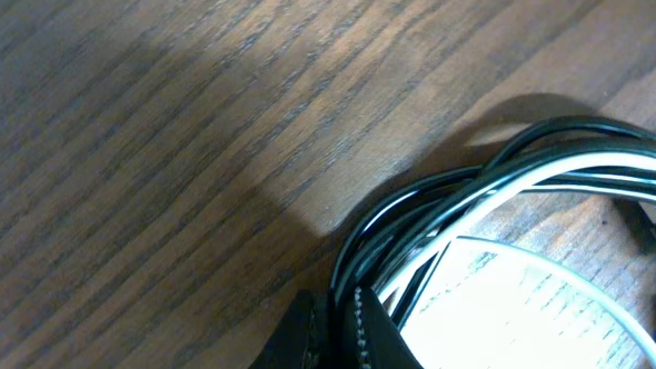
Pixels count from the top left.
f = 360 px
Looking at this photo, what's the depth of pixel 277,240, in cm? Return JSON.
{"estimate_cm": 9.6}
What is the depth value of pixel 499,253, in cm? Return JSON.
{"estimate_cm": 10.3}
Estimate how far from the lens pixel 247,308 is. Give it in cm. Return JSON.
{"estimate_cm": 9.7}
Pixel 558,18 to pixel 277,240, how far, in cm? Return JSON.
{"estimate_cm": 9.9}
